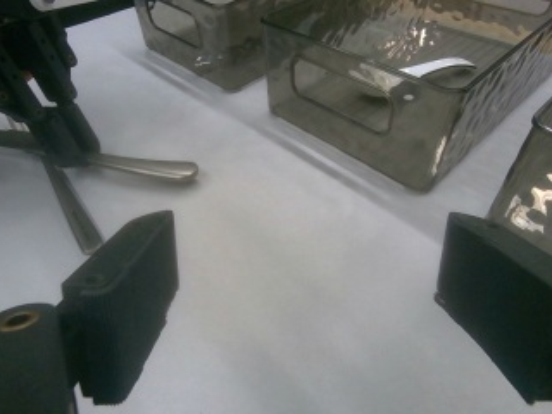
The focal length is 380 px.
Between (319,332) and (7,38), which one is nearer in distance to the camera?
(319,332)

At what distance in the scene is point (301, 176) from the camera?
0.263 meters

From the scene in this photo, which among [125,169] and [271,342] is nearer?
[271,342]

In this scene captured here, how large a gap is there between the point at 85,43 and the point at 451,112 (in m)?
0.407

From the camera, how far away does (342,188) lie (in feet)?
0.830

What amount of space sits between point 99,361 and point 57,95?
238mm

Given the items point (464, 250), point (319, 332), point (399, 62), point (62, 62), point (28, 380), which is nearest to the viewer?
point (28, 380)

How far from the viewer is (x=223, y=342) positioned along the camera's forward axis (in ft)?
0.602

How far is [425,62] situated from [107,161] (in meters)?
0.301

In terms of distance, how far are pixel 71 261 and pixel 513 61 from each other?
28.9cm

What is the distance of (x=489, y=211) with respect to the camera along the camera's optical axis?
0.701 ft

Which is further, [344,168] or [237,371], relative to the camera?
[344,168]

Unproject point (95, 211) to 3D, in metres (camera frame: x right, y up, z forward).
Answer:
(-0.119, -0.003, 0.247)

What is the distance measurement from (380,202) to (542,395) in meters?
0.177

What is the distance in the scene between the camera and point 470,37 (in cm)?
39.9

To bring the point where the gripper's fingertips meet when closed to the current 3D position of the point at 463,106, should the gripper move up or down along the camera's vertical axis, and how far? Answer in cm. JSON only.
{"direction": "up", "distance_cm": 6.1}

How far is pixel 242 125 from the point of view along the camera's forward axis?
308 millimetres

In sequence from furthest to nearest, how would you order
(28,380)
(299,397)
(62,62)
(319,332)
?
(62,62) > (319,332) > (299,397) > (28,380)

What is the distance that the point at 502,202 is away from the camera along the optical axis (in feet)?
0.659

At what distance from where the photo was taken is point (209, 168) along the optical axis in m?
0.273

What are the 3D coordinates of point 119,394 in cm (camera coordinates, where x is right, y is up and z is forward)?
(-2.9, -3.5, 6.9)

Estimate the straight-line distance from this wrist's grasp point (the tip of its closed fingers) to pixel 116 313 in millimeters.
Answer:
61

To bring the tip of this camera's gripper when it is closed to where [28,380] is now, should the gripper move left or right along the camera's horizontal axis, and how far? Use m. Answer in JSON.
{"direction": "left", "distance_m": 0.041}

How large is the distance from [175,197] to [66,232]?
0.071 meters

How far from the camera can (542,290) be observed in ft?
0.225

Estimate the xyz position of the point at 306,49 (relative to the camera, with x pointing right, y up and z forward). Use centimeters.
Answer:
(2.0, 10.3, 24.4)

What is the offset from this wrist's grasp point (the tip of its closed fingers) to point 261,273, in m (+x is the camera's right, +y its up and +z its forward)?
(-0.016, -0.031, 0.097)
